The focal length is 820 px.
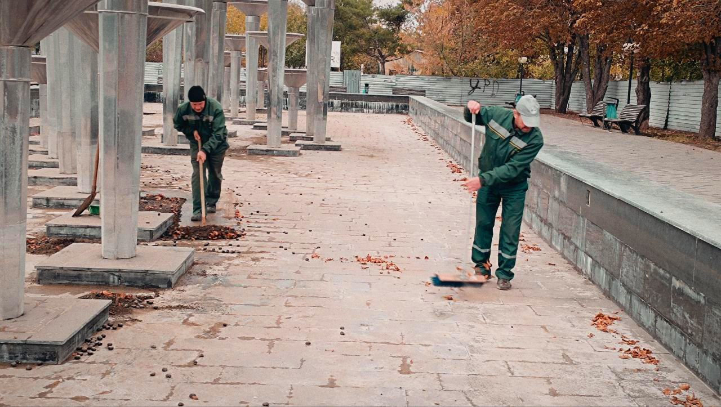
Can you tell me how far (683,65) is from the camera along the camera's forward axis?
104ft

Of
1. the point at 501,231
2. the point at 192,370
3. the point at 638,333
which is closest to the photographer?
the point at 192,370

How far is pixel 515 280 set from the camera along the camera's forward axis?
8242 millimetres

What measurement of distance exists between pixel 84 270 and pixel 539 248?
525 centimetres

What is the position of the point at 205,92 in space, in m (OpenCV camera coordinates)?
(-3.44, -2.48, 18.17)

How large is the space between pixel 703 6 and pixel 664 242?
1750 cm

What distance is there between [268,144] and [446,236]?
979 centimetres

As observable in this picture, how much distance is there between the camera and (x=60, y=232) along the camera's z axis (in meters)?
9.07

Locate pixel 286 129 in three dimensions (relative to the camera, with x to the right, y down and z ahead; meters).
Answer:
(-2.18, -2.19, 24.23)

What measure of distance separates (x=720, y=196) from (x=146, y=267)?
1018 centimetres

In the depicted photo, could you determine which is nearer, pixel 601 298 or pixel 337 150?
pixel 601 298

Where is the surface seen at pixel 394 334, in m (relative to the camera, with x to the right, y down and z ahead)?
(0.26, 1.02, 6.36)

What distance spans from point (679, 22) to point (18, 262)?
1975cm

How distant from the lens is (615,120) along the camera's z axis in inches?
1080

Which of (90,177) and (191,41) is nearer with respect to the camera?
(90,177)

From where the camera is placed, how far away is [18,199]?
5668mm

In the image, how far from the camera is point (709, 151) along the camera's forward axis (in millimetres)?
22516

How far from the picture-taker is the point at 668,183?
14961 millimetres

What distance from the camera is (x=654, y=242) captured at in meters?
6.47

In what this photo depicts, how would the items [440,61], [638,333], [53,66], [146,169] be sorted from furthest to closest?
[440,61]
[146,169]
[53,66]
[638,333]

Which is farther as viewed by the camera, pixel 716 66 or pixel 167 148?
pixel 716 66

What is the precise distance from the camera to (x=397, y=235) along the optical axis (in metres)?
10.2

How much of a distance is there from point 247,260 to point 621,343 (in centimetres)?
391
